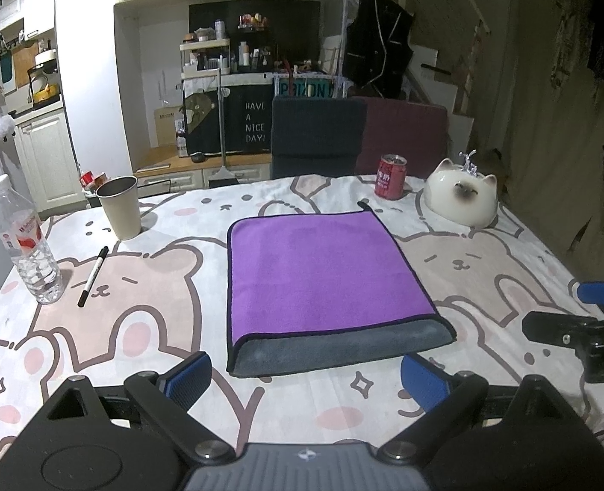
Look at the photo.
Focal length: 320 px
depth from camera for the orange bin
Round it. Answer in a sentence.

There isn't an orange bin in this view.

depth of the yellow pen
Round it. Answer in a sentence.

I don't see the yellow pen anywhere in the frame.

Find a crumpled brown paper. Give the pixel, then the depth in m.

This image doesn't seem to have a crumpled brown paper in it.

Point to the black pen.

(93, 276)

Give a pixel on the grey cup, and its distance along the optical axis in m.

(120, 207), 0.50 m

